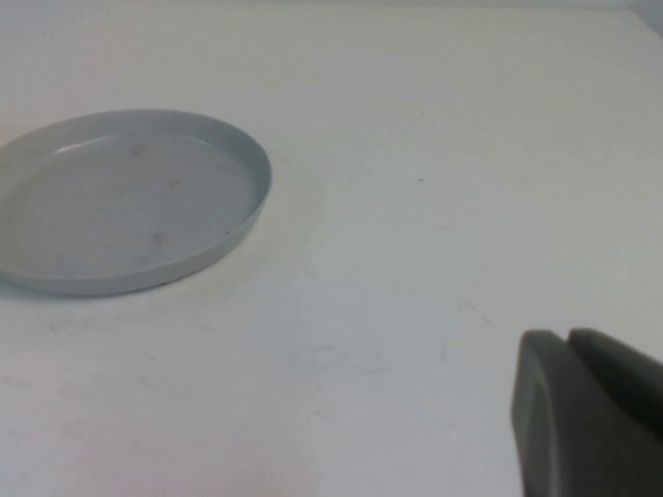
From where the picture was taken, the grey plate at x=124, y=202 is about 36.0 cm away.
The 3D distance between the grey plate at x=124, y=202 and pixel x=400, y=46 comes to 31.9 cm.
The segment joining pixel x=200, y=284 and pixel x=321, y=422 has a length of 10.1 cm.
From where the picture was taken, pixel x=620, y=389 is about 9.2 cm away.
